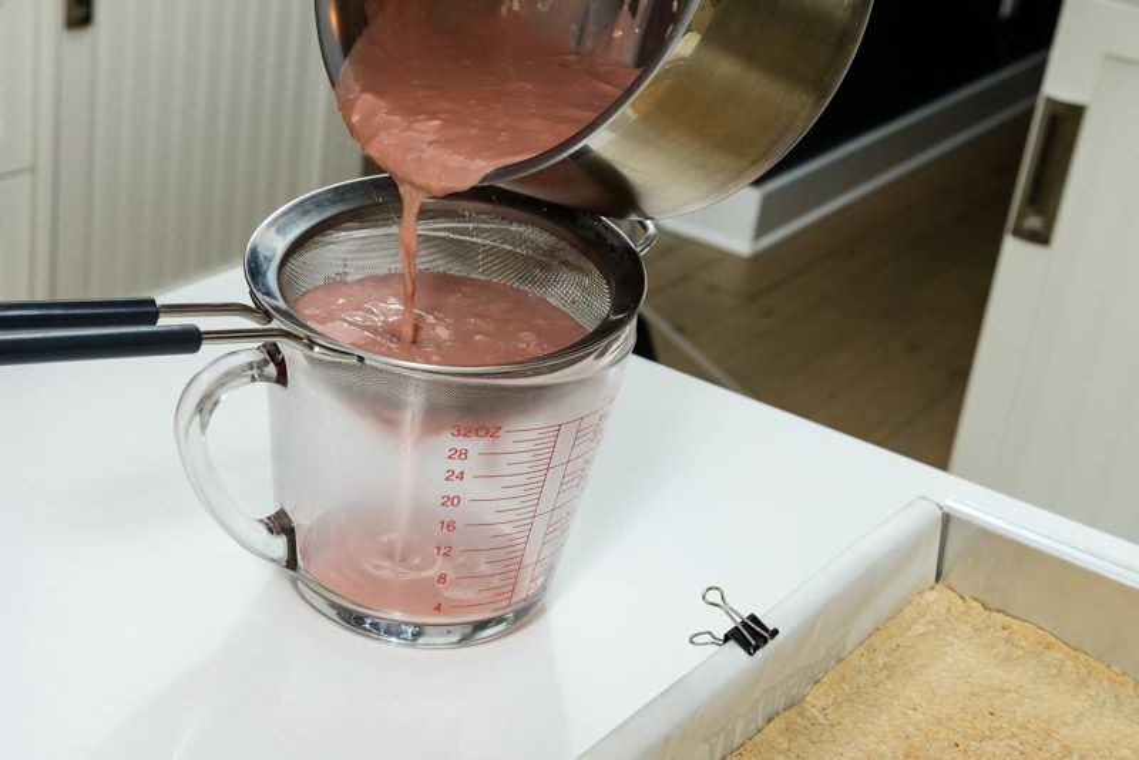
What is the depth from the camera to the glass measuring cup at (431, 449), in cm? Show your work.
Edge pixels: (498, 189), (347, 628)
Actual size across the view ~ 26.0 cm
Apparent size = sqrt((498 - 347)**2 + (628 - 189)**2) = 464 px
Focal length ~ 1450 px
Distance from the camera = focal length * actual size / apparent size = 1450 * 26.0 / 464 = 81.2 cm
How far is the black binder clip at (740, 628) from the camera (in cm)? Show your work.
Edge pixels: (688, 641), (778, 630)
Actual size across the view ~ 4.8 cm
Apparent size = sqrt((778 - 688)**2 + (641 - 630)**2) = 91 px
Distance from the camera = focal length * actual size / apparent size = 1450 * 4.8 / 91 = 76.5 cm
